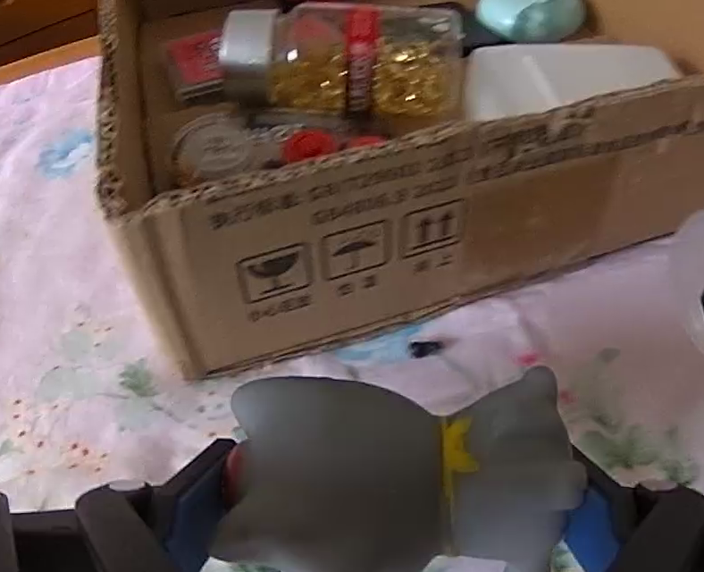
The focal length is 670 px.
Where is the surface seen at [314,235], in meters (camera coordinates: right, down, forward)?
(-0.010, -0.014, 0.180)

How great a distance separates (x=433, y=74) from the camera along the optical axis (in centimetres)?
25.1

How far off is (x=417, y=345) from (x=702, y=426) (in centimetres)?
10.2

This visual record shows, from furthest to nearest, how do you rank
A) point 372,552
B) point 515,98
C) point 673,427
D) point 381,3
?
point 381,3 > point 515,98 > point 673,427 > point 372,552

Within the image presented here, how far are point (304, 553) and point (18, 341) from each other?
164 millimetres

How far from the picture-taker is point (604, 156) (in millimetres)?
195

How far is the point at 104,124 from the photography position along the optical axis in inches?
7.07

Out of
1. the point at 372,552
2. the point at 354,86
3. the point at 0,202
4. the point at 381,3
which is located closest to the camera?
the point at 372,552

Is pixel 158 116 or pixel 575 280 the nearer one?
pixel 575 280

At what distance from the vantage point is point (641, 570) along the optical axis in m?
0.071

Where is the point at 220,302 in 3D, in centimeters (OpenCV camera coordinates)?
(-3.7, 0.5, 18.5)

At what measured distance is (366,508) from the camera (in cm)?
11.7

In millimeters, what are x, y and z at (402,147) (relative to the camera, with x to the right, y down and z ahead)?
(13, -35, 168)

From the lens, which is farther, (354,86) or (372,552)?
(354,86)

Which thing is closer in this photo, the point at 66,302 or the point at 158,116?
the point at 66,302

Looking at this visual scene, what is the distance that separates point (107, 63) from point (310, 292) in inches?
4.26

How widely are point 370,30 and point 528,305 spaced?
11.9 centimetres

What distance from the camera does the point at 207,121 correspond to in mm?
257

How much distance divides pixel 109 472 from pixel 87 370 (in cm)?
4.1

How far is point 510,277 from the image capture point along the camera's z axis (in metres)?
0.227

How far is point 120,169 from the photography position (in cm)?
17.2

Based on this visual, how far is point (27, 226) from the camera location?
10.39 inches

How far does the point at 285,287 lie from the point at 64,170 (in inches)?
6.32
